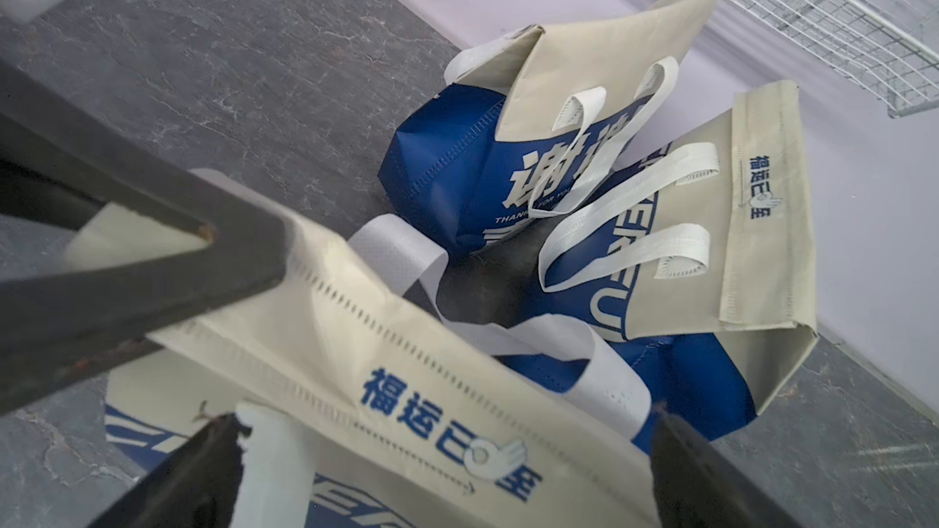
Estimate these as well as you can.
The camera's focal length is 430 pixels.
How far ahead along the tool axis is the white handle seen at (679, 243) from the TCP? -> 14.6 centimetres.
How far ahead along the tool axis is the bag seen at (509, 147) from the TCP? -> 20.9 centimetres.
Could you tell me how far to the left or right the white handle seen at (679, 243) is from the fingers? -> Right: 13.3 centimetres.
how much do we shift the wrist sideways to center the fingers on the bag seen at (509, 147) -> Right: 4.3 centimetres.
